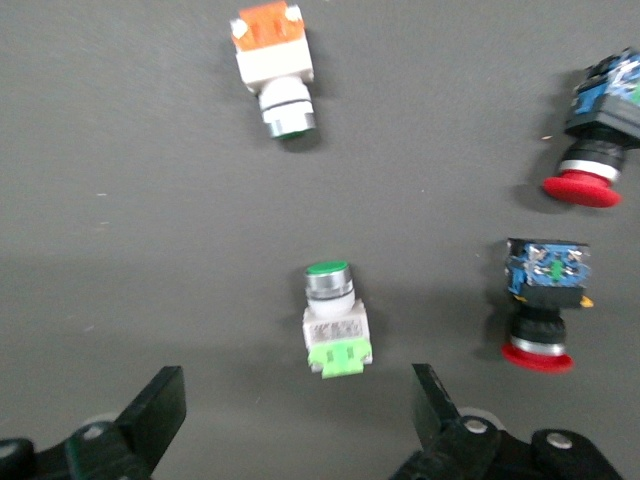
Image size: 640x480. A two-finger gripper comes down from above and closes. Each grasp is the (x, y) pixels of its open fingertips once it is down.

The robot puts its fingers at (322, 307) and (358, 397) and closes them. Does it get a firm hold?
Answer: No

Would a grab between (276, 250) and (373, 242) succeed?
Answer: No

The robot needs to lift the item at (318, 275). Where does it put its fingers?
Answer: [[286, 317], [381, 304]]

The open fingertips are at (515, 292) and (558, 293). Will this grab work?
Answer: No

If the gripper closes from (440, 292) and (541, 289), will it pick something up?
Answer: No

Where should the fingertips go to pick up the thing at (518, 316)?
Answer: [[471, 294], [598, 308]]

